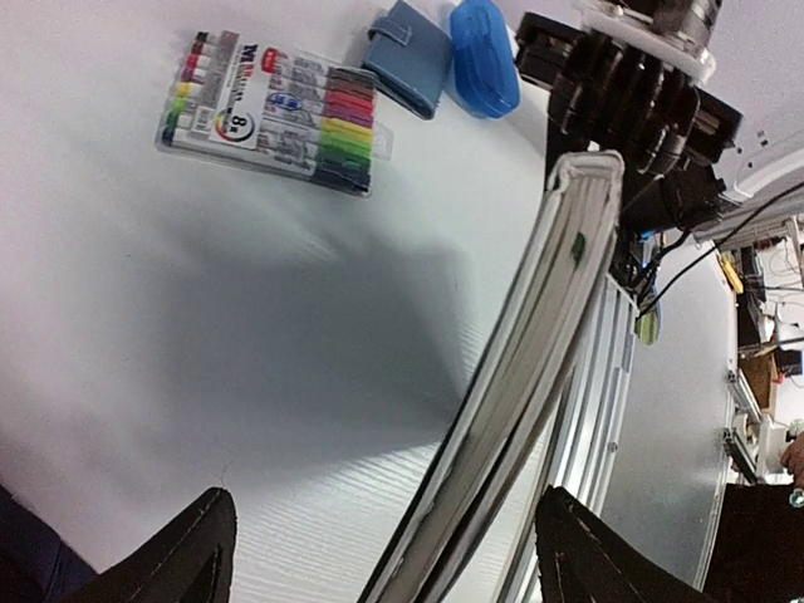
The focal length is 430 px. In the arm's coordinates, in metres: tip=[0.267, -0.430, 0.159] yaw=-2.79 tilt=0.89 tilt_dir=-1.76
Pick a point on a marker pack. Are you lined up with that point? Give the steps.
Marker pack: pixel (277, 114)
Where the gripper would land, going straight down: (246, 453)
Error right in the image ≈ -0.007 m (measured parallel to the ground, though from here the point appears right of the landing spot)
Error up in the image ≈ 0.206 m
Image right, in the arm's axes = (cos(yaw), sin(yaw)) = (cos(-2.79), sin(-2.79)) = (-0.939, -0.344)
Image up, in the arm's axes = (-sin(yaw), cos(yaw)) = (0.344, -0.939)
Move = error right × image right + error up × image up = -0.007 × (-0.939, -0.344) + 0.206 × (0.344, -0.939) = (0.077, -0.191) m
Target = tip + move = (0.267, -0.430) + (0.077, -0.191) = (0.344, -0.621) m
Distance to move = √(0.077² + (-0.191)²) = 0.206 m
Lined up (within 0.02 m)? 0.206 ≥ 0.02, so no
